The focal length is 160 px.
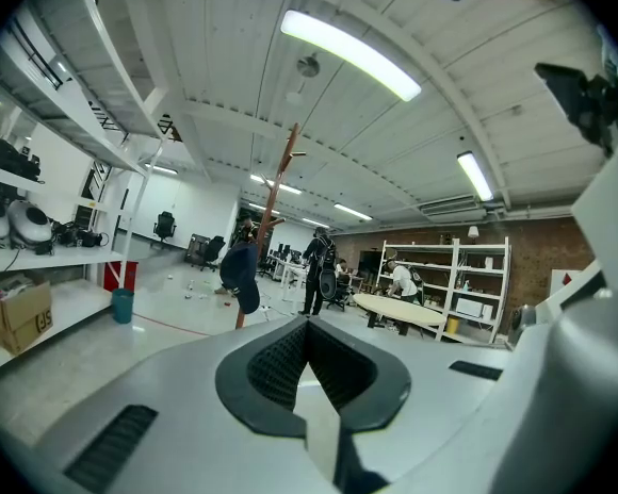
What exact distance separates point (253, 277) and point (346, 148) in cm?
256.0

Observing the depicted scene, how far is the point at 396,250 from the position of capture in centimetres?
432.7

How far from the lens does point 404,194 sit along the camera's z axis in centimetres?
306.6

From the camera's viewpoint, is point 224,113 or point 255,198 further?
point 255,198

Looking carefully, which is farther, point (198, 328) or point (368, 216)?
point (368, 216)

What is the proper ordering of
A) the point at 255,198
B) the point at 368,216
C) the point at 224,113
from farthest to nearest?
the point at 255,198 > the point at 368,216 > the point at 224,113

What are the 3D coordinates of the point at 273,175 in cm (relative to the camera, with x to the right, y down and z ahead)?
(-90.8, -184.5, 382.7)

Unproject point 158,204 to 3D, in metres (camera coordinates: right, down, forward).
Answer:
(-4.576, -1.245, 3.671)

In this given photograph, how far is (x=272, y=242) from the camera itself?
204.29 inches

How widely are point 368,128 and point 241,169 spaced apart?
3.32 m

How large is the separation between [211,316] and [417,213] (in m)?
4.88

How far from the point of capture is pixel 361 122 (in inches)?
67.43

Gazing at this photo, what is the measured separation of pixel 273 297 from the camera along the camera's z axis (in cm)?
336.7

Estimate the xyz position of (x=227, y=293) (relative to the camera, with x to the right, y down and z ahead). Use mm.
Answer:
(-1554, 903, 2823)

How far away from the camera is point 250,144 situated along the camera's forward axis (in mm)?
2651

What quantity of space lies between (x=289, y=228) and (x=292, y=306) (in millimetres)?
3035

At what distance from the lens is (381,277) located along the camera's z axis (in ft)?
13.99

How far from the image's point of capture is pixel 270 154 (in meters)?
2.93

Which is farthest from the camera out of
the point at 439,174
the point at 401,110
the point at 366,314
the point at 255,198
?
the point at 255,198

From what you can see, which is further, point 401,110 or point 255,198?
point 255,198

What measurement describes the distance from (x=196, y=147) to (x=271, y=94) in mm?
2240

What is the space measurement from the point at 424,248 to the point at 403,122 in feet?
9.29

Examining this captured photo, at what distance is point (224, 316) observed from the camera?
1.90m
